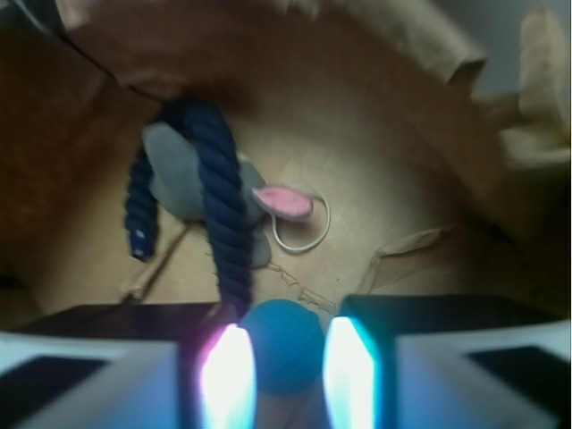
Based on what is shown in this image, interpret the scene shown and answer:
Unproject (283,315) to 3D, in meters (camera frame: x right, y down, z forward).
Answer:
(0.005, 0.041, 0.125)

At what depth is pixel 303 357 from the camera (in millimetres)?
117

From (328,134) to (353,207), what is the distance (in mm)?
42

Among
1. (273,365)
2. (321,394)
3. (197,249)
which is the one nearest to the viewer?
(273,365)

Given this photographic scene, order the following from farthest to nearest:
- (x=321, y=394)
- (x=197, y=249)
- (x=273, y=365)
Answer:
(x=197, y=249) > (x=321, y=394) > (x=273, y=365)

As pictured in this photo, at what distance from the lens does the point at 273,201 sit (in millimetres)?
134

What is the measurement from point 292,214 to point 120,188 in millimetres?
124

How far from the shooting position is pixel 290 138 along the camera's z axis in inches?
6.68

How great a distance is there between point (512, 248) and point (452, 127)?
7.5 centimetres

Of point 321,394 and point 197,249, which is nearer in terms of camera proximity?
point 321,394

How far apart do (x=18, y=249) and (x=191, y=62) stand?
166 mm

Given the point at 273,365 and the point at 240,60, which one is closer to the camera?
the point at 273,365

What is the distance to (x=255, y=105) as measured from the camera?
0.172 m

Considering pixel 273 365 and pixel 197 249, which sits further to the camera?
pixel 197 249

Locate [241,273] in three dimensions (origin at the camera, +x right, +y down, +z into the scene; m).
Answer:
(-0.015, 0.027, 0.143)

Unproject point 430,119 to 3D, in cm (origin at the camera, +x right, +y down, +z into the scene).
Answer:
(5.4, -3.4, 9.8)

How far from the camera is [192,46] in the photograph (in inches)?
5.92

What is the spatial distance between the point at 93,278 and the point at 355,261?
156 millimetres

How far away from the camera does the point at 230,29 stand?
135 mm

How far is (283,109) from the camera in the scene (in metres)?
0.165

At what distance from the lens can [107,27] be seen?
13.5cm

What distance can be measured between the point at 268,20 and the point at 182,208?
9.2 cm

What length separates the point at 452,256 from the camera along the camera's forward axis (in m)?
0.134
